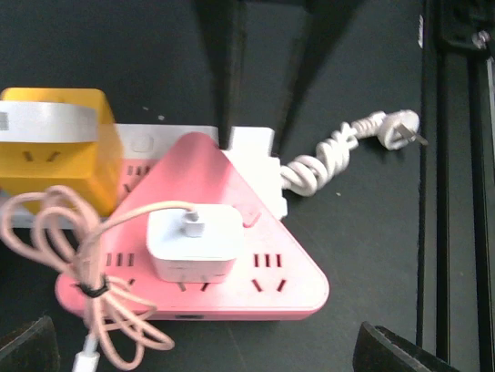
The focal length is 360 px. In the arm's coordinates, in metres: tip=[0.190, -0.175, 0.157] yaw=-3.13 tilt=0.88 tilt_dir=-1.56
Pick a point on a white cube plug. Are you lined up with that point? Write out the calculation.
White cube plug: pixel (190, 241)
Spot straight below the gripper: (208, 369)
Gap right in the picture: about -0.007 m
Gap up in the picture: about 0.049 m
Picture right, in the arm's axes = (cos(yaw), sin(yaw)) = (cos(-3.13), sin(-3.13)) = (-1.000, -0.012)
Picture up, in the arm's axes = (-sin(yaw), cos(yaw)) = (0.012, -1.000)
Move = gap right * picture right + gap up * picture up = -0.007 * (-1.000, -0.012) + 0.049 * (0.012, -1.000) = (0.008, -0.049) m
Goal = tip + move = (0.190, -0.175) + (0.008, -0.049) = (0.198, -0.224) m
Distance to move = sqrt(0.008^2 + (-0.049)^2) = 0.050 m
Lined up (within 0.02 m)? 0.050 >= 0.02, so no
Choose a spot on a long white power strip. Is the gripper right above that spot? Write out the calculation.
Long white power strip: pixel (145, 140)
Spot straight below the gripper: (208, 369)
Gap right in the picture: about -0.047 m
Gap up in the picture: about 0.156 m
Picture right, in the arm's axes = (cos(yaw), sin(yaw)) = (cos(-3.13), sin(-3.13)) = (-1.000, -0.012)
Picture up, in the arm's axes = (-sin(yaw), cos(yaw)) = (0.012, -1.000)
Move = gap right * picture right + gap up * picture up = -0.047 * (-1.000, -0.012) + 0.156 * (0.012, -1.000) = (0.049, -0.155) m
Goal = tip + move = (0.190, -0.175) + (0.049, -0.155) = (0.239, -0.330) m
Distance to move = sqrt(0.049^2 + (-0.155)^2) = 0.163 m
Lined up (within 0.02 m)? 0.163 >= 0.02, so no
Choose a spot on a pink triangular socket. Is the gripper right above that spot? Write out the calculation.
Pink triangular socket: pixel (213, 288)
Spot straight below the gripper: (208, 369)
Gap right in the picture: about 0.002 m
Gap up in the picture: about 0.039 m
Picture right, in the arm's axes = (cos(yaw), sin(yaw)) = (cos(-3.13), sin(-3.13)) = (-1.000, -0.012)
Picture up, in the arm's axes = (-sin(yaw), cos(yaw)) = (0.012, -1.000)
Move = gap right * picture right + gap up * picture up = 0.002 * (-1.000, -0.012) + 0.039 * (0.012, -1.000) = (-0.002, -0.039) m
Goal = tip + move = (0.190, -0.175) + (-0.002, -0.039) = (0.188, -0.214) m
Distance to move = sqrt((-0.002)^2 + (-0.039)^2) = 0.039 m
Lined up (within 0.02 m)? 0.039 >= 0.02, so no
